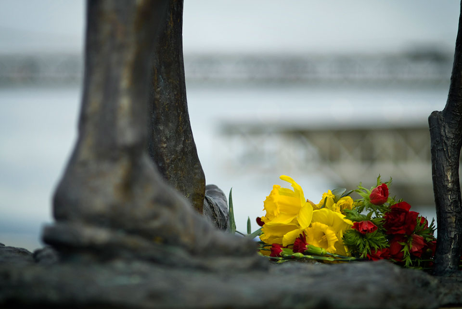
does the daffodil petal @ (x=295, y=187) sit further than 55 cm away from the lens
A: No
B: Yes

B

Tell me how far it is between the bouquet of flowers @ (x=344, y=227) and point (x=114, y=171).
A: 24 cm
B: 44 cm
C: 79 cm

B

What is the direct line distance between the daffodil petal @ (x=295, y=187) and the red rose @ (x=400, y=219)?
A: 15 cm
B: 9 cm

A

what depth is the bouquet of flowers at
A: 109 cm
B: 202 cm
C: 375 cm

A

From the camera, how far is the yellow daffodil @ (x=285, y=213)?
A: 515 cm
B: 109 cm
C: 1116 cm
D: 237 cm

B

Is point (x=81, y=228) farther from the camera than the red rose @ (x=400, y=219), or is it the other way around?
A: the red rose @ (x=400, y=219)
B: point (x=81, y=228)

A

